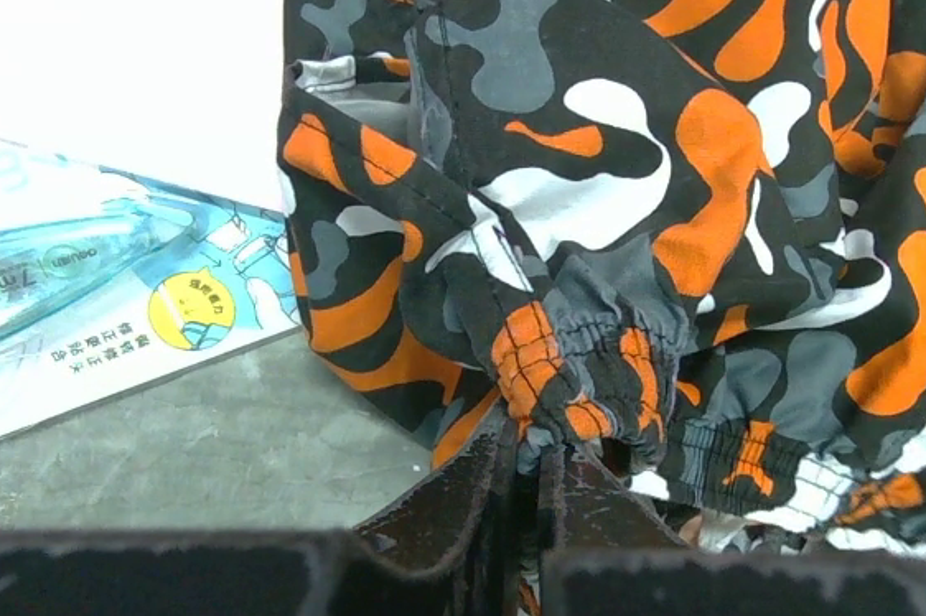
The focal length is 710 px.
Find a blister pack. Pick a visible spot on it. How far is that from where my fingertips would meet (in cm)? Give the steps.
Where the fingertips would meet: pixel (537, 414), depth ≈ 14.9 cm
Blister pack: pixel (35, 294), depth ≈ 17.9 cm
Forward = object depth - fingertip depth = 17.9 - 14.9 = 3.0 cm
Right of the fingertips ≈ -12.9 cm
Down from the fingertips ≈ -2.7 cm
Distance = sqrt(forward^2 + right^2 + down^2) = sqrt(3.0^2 + (-12.9)^2 + (-2.7)^2) = 13.5 cm
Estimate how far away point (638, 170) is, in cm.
16.0
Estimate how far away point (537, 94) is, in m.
0.16
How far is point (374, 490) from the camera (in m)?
0.23
